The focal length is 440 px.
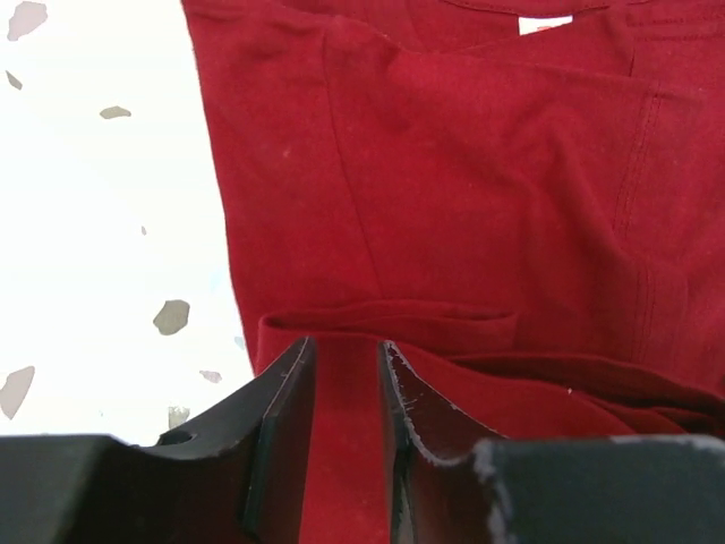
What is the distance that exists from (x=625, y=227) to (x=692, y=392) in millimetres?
77

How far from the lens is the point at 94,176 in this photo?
0.199 meters

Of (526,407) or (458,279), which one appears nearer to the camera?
(526,407)

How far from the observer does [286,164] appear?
19.5 cm

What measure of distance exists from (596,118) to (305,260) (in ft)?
0.486

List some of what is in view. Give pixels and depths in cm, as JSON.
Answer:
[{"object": "dark red cloth", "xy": [453, 170], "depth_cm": 19.9}]

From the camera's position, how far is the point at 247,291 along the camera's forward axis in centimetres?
20.2

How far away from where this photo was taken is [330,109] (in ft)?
0.637

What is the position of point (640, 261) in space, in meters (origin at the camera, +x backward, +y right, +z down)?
(-0.199, 0.123, -0.007)

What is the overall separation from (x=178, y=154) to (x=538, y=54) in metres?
0.171

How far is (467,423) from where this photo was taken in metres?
0.081

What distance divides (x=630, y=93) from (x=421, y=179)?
105 mm

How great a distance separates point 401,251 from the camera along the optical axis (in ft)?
0.663

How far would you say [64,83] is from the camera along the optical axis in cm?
19.6

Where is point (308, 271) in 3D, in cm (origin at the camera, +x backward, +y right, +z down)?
(-20.0, -2.8, -0.2)

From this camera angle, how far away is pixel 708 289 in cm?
20.9
